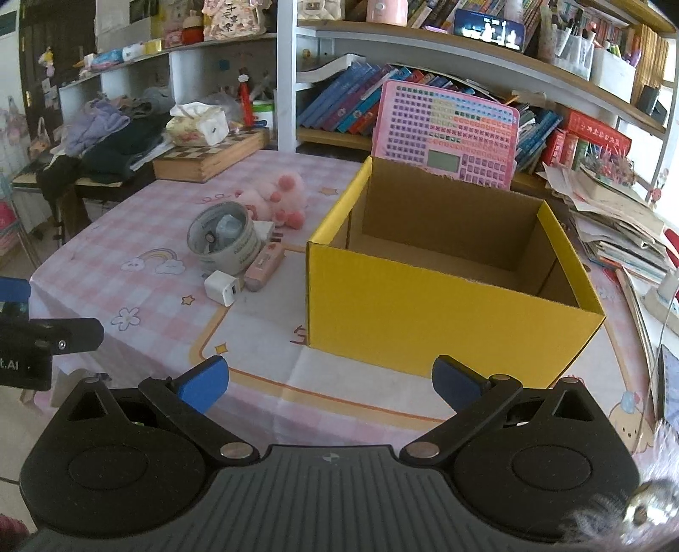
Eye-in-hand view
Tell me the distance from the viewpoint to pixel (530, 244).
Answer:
Depth: 35.1 centimeters.
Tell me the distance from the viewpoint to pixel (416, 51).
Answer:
Depth: 67.0 centimeters.
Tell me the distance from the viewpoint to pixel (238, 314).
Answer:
Depth: 32.2 centimeters.
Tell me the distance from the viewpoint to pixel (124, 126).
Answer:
Depth: 61.6 centimeters.
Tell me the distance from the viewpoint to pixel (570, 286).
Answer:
Depth: 23.4 centimeters.
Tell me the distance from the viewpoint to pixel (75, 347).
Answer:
Depth: 12.5 centimeters.
